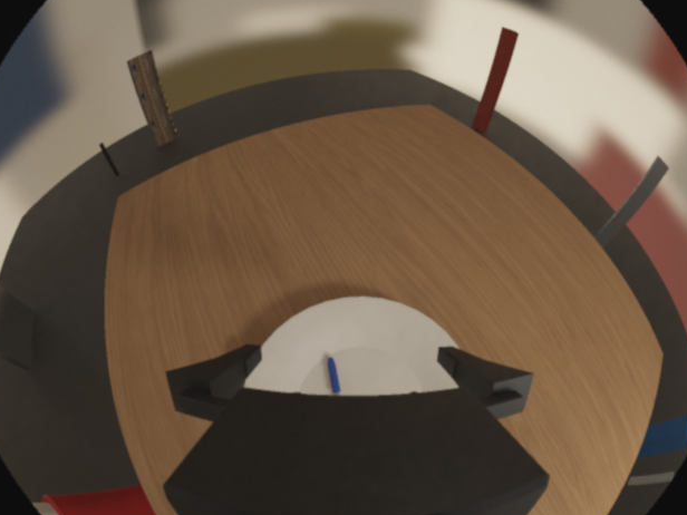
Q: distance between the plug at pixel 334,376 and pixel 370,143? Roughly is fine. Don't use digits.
forty-one centimetres
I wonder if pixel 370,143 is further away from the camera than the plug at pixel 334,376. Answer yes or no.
yes
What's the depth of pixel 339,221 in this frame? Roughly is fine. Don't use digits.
thirty-two centimetres
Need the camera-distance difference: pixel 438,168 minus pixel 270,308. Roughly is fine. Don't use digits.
sixteen centimetres
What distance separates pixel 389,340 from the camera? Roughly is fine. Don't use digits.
twenty-two centimetres
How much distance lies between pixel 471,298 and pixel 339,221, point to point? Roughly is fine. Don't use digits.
nineteen centimetres
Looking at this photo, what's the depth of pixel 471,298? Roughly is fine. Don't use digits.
twenty-six centimetres
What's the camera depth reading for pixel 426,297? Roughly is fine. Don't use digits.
twenty-six centimetres
